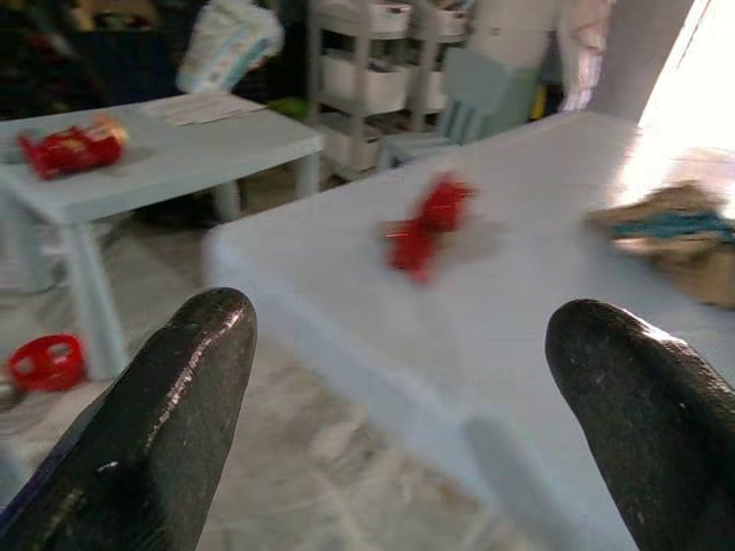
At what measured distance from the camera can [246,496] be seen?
90.8 cm

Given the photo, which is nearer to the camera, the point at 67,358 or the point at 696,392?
the point at 696,392

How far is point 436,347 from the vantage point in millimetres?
245

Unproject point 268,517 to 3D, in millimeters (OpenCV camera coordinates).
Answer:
(-192, 449, 881)

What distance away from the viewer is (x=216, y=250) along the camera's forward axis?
0.979ft

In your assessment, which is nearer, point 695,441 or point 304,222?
point 695,441

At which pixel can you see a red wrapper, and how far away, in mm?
(426, 220), 282 mm

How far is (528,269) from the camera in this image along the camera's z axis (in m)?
0.322

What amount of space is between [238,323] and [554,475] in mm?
157

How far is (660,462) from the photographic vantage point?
0.227 feet

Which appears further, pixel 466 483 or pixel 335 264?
pixel 335 264

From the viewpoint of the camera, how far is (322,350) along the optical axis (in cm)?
24.9

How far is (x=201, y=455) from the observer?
0.072 m

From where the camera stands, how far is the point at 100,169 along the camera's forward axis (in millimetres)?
971

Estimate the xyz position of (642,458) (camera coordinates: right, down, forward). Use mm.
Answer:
(42, 28, 73)

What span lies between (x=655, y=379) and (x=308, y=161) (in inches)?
51.30

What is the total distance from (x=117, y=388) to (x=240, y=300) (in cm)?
3.2

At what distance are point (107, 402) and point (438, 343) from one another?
19.7cm
